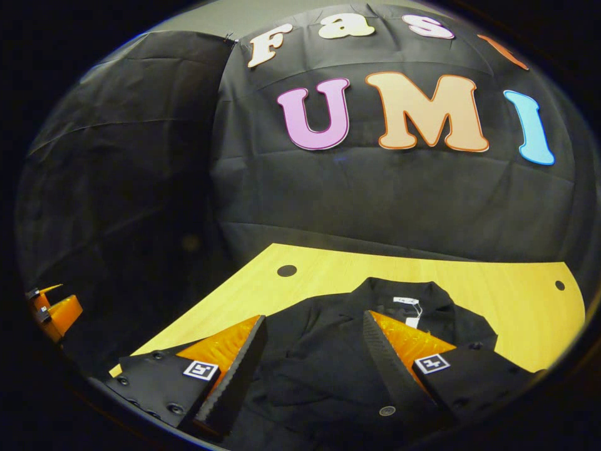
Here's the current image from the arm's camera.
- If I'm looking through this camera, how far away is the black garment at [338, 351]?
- The distance from the camera to the black garment at [338, 351] is 26.6 centimetres.
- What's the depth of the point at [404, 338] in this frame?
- The camera sees the point at [404, 338] at a depth of 8.9 centimetres.
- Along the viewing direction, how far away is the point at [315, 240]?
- The depth of the point at [315, 240] is 82.2 centimetres.
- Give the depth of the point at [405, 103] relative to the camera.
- Along the camera's viewing axis, the point at [405, 103] is 46.2 centimetres out.
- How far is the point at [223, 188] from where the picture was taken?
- Along the camera's viewing axis, the point at [223, 188] is 97.4 centimetres out.
